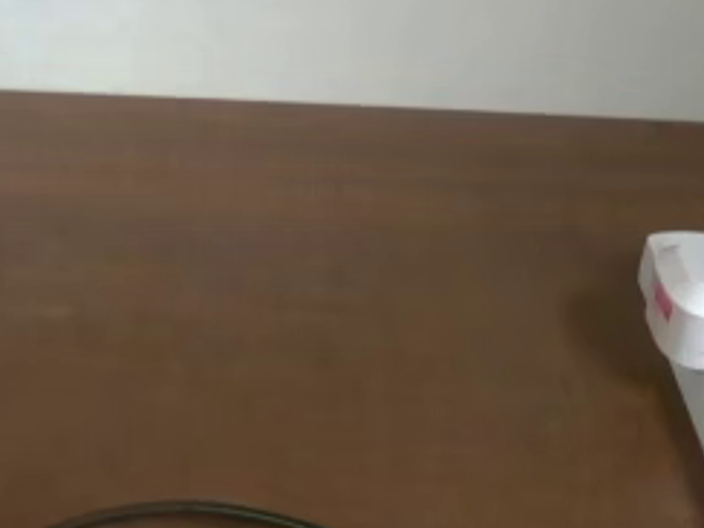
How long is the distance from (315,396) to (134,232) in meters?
0.15

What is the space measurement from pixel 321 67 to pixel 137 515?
372 millimetres

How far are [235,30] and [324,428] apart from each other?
328 millimetres

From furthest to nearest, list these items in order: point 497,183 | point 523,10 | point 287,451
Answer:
point 523,10 → point 497,183 → point 287,451

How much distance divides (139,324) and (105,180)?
143mm

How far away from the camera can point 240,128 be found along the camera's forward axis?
592mm

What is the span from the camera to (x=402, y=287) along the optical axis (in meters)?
0.45

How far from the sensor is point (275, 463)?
0.35 metres

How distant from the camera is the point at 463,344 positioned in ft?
1.37

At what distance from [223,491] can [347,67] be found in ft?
1.17

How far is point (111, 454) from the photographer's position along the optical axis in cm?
34.4

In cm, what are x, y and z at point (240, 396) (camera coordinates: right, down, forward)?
(-4.5, 5.3, 37.6)

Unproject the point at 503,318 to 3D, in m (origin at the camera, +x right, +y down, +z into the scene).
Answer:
(0.067, 0.024, 0.436)

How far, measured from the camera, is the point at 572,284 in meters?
0.46

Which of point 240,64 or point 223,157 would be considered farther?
point 240,64

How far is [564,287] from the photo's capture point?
1.511 ft

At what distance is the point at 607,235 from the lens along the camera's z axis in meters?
0.51

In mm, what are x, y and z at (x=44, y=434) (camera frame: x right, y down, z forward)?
(-117, 64, 350)

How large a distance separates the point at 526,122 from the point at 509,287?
0.20m

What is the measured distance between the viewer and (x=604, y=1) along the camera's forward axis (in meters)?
0.59

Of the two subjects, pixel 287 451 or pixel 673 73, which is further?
pixel 673 73

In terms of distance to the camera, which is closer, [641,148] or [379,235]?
[379,235]

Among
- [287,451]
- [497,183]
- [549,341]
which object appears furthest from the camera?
[497,183]
